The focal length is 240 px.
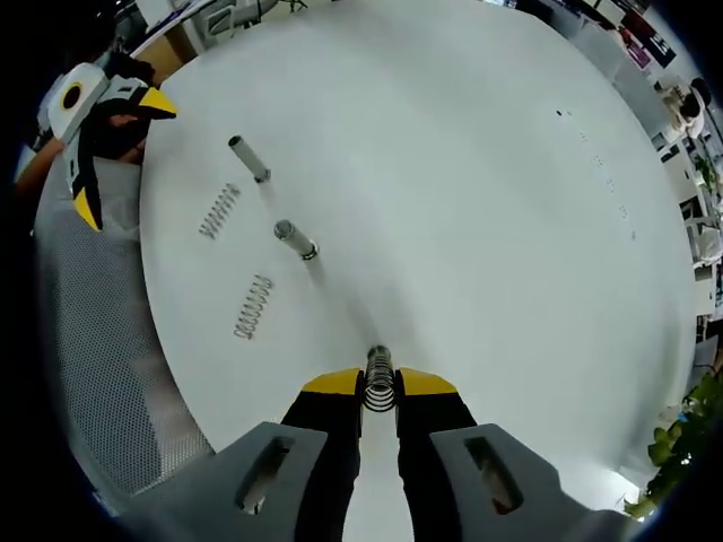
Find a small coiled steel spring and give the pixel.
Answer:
[380, 395]

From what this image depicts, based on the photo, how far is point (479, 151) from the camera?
197mm

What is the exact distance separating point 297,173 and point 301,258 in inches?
3.02

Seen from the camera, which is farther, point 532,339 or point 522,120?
point 522,120

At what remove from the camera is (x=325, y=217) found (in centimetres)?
18.5

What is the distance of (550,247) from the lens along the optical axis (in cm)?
18.2

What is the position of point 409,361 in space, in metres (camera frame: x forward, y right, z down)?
(0.167, 0.028, 0.071)

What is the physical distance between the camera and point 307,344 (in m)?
0.169

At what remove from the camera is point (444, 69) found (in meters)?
0.220

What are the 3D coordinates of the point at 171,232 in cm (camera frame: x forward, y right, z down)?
(18.4, -20.9, -3.6)

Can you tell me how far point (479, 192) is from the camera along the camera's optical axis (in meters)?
0.189

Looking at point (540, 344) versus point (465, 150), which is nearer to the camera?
point (540, 344)

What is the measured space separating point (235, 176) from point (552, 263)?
0.314 m

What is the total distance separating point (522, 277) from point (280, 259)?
0.202 metres

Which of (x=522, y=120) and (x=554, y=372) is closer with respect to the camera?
(x=554, y=372)

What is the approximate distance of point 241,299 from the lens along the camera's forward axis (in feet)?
0.570

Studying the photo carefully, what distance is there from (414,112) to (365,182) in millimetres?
100

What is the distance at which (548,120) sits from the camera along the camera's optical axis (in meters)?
0.212
